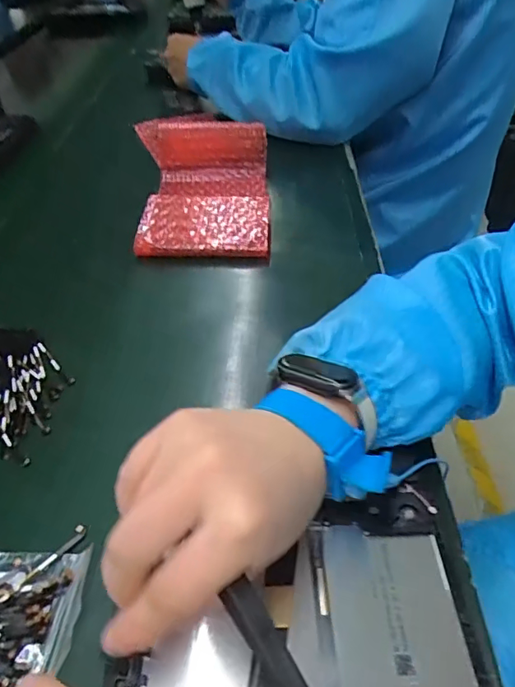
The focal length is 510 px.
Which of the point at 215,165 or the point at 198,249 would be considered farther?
the point at 215,165

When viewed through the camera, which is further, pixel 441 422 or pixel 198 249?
pixel 198 249

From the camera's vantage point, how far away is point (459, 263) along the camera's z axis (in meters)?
0.33

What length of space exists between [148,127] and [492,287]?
0.58 meters

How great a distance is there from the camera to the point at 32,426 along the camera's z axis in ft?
1.11

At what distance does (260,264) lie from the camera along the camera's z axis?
0.47 m

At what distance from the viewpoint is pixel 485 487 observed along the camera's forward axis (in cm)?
107.0

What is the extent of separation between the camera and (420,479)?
0.896 ft

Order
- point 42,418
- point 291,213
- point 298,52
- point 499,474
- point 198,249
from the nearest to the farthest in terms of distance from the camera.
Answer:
point 42,418, point 198,249, point 291,213, point 298,52, point 499,474

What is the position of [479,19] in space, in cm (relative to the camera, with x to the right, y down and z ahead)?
(26.1, -38.2, 60.3)

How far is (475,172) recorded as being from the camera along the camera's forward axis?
78.4cm

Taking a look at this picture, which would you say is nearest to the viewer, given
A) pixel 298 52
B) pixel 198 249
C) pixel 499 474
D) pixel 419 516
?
pixel 419 516

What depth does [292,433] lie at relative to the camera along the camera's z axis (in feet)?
0.77

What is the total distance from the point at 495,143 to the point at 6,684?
2.772 feet

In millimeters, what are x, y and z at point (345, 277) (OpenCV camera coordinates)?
(79, -60, 463)

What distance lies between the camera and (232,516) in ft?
0.60

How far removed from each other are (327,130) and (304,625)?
59.8 cm

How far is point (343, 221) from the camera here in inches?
21.46

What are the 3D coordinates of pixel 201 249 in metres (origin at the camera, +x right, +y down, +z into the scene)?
(-0.052, -0.087, 0.474)

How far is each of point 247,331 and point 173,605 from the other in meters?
0.25

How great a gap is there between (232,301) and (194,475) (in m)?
0.26

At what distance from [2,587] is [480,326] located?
0.987ft

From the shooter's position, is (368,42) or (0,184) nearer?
(368,42)
